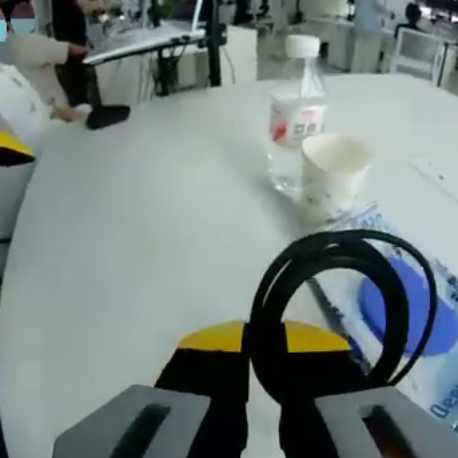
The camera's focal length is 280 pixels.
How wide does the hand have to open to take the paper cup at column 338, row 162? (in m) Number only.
0.057
